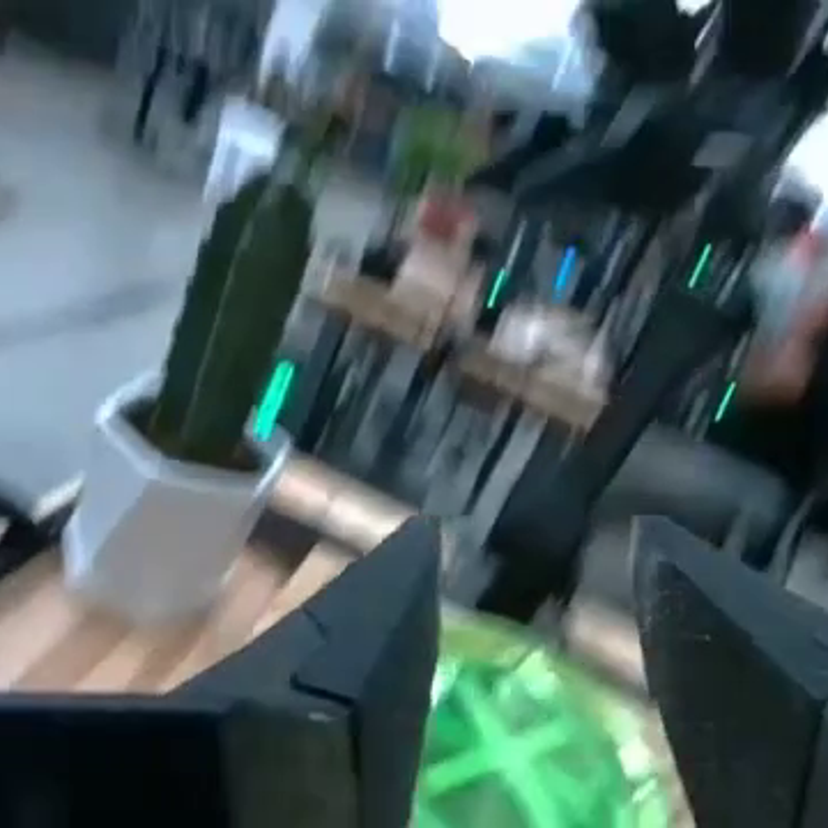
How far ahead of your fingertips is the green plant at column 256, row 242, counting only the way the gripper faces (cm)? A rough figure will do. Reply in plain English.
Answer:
The green plant at column 256, row 242: 41 centimetres.
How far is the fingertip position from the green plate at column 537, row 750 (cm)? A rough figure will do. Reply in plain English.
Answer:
It measures 29 centimetres.
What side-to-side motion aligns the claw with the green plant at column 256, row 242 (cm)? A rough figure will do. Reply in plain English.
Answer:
Best guess: 16 centimetres left.
